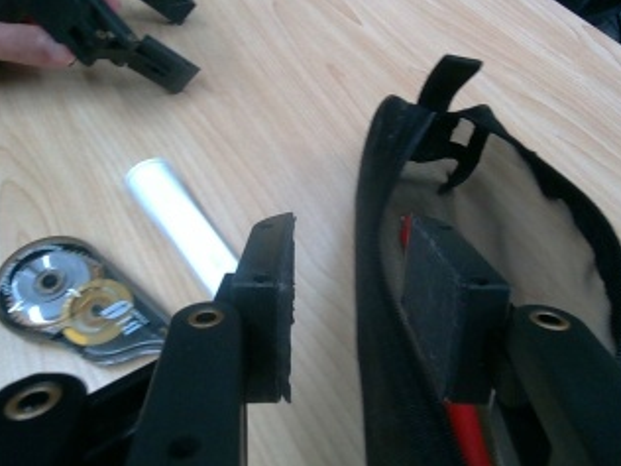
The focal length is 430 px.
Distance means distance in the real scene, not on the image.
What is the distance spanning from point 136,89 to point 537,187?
0.822 feet

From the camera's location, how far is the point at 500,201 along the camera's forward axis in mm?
260

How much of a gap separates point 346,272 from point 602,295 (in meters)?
0.11

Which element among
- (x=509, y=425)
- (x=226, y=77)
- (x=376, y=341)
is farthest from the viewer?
(x=226, y=77)

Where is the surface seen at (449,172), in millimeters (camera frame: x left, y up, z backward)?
(-83, 37, -257)

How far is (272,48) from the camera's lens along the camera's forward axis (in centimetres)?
32.3

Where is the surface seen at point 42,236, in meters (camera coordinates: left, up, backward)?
(0.140, -0.002, -0.220)

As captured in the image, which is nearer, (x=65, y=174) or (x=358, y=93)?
(x=65, y=174)

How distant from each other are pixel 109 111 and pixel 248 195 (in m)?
0.11

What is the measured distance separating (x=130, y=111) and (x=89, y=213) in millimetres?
81

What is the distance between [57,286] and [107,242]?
0.119 feet

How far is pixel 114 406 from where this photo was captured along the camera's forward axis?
6.4 centimetres

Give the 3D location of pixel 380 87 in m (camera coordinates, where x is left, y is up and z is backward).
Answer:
(-0.050, 0.105, -0.309)

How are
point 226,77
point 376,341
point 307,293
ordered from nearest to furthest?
point 376,341
point 307,293
point 226,77

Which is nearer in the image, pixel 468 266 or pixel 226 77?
pixel 468 266

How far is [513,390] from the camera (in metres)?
0.07

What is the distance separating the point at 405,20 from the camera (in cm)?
35.9

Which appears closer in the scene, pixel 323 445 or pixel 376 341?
pixel 376 341

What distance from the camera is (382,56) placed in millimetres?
330

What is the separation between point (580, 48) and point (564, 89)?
6.5 cm

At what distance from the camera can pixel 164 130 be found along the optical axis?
26.8 centimetres

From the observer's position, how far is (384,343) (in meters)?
0.13

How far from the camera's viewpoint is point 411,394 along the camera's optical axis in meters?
0.10
